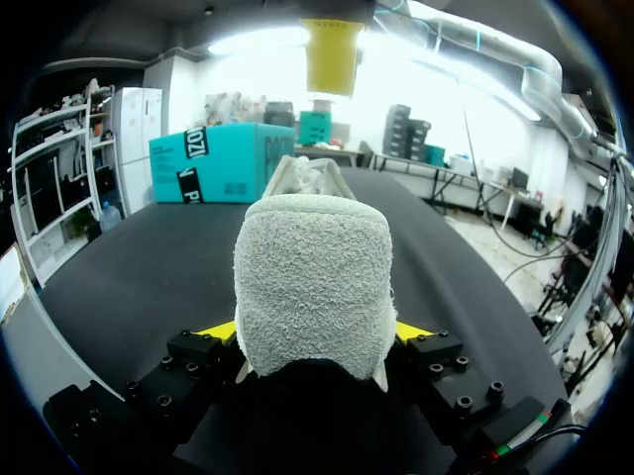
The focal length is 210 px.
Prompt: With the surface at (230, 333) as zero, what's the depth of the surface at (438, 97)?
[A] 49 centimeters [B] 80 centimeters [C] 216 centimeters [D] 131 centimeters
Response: [C]

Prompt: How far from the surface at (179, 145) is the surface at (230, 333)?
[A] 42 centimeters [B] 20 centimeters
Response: [A]

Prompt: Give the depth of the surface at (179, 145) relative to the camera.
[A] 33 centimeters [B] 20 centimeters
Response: [A]

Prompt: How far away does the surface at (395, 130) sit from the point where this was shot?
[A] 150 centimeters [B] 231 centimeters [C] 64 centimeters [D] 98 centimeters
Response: [B]

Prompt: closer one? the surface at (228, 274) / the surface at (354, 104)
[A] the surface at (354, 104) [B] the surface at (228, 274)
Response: [B]

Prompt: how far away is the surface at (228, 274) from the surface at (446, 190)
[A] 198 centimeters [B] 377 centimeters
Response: [B]

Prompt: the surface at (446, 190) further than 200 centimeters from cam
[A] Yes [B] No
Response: [A]

